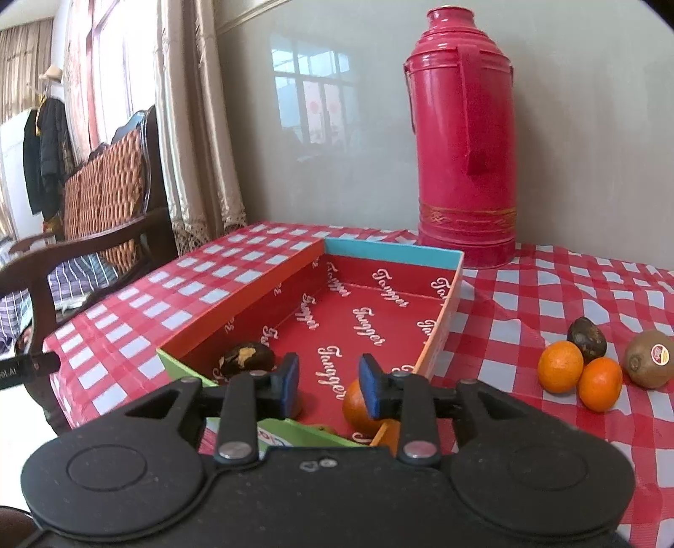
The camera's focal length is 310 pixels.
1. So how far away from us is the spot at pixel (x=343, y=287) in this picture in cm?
approx. 36.7 cm
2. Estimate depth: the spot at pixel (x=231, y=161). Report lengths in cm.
approx. 66.9 cm
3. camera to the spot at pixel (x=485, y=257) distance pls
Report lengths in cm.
approx. 37.1 cm
